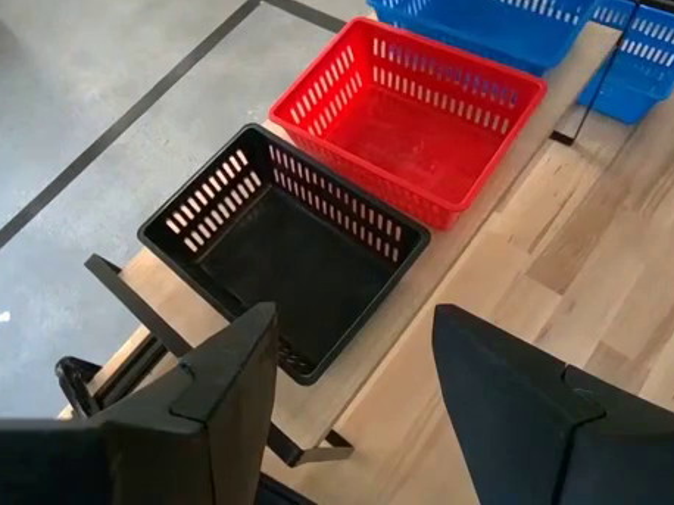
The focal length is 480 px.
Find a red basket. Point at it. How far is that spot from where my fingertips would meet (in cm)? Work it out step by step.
Where the fingertips would meet: at (365, 327), depth ~ 11.0 cm
Red basket: at (403, 109), depth ~ 37.9 cm
Ahead = object depth - fingertip depth = 37.9 - 11.0 = 26.9 cm
Right of the fingertips ~ 5.6 cm
Down from the fingertips ~ -12.6 cm
Total distance = sqrt(ahead**2 + right**2 + down**2) = sqrt(26.9**2 + 5.6**2 + (-12.6)**2) = 30.2 cm
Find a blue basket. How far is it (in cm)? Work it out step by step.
Pixel: (665, 39)
Opposite edges: (623, 122), (657, 9)
Size in pixels = sqrt((657 - 623)**2 + (122 - 9)**2) = 118 px
Physical size ~ 12.7 cm
Depth = focal length * physical size / size in pixels = 480 * 12.7 / 118 = 51.7 cm
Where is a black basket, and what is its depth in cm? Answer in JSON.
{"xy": [270, 233], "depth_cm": 35.9}
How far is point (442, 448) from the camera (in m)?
0.404
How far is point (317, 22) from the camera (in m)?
1.972
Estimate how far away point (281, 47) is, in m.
1.945
